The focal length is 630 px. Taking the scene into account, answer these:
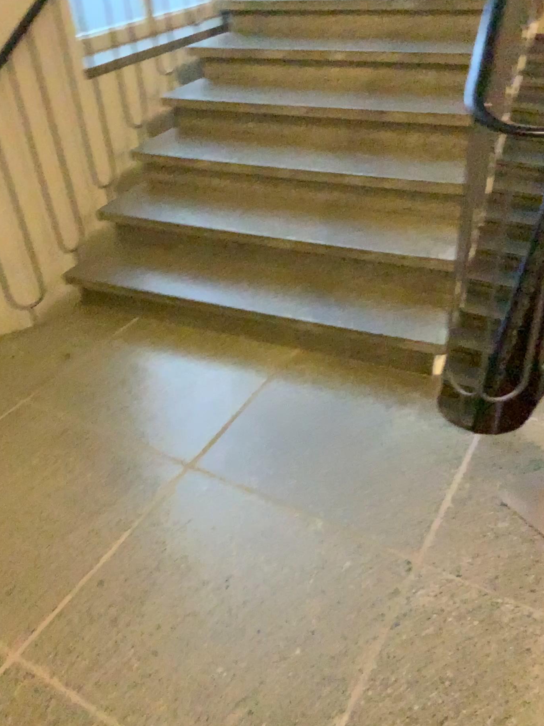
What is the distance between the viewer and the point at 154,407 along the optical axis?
216 centimetres

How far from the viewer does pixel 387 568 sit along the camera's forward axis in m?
1.59

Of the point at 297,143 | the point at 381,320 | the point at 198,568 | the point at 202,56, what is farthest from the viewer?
the point at 202,56

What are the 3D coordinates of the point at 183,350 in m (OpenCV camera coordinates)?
(-0.34, -0.05, 2.42)

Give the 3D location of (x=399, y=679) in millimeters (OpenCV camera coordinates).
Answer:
(274, 680, 1370)

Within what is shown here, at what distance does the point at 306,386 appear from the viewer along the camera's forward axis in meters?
2.21

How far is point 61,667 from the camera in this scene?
4.69 ft

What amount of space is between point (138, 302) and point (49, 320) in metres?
0.39

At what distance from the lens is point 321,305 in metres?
2.35

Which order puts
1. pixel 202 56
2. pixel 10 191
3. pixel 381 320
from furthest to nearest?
pixel 202 56
pixel 10 191
pixel 381 320

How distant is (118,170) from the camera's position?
322 cm

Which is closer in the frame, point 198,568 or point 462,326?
point 198,568

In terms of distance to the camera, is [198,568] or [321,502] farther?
[321,502]

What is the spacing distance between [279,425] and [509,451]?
2.32ft

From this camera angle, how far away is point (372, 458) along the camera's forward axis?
1903 mm

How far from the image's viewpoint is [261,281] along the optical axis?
2.49 meters

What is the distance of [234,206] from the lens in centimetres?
276

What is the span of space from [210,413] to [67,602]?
75cm

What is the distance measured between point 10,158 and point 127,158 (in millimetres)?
727

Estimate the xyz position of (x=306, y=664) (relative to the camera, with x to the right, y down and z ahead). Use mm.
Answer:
(76, 666, 1407)

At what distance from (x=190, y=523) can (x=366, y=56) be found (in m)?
2.34

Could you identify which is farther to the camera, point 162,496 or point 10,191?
point 10,191

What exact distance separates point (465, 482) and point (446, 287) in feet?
2.62
